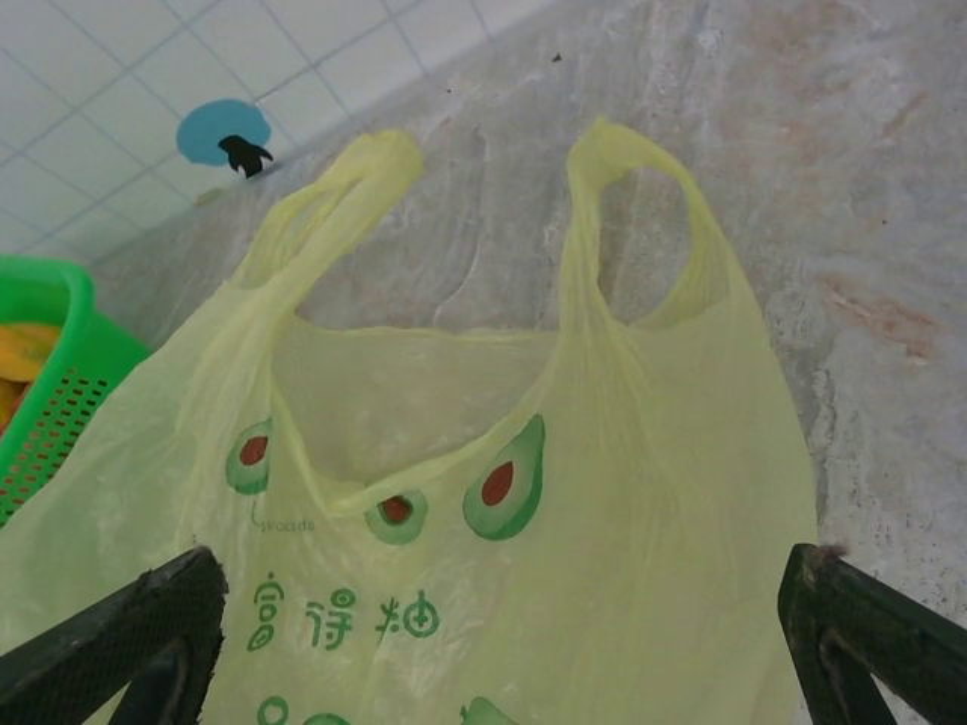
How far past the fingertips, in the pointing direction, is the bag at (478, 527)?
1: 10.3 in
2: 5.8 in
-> 2
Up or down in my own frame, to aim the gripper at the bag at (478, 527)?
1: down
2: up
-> 1
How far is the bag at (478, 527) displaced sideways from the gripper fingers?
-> Left: 0.4 in.
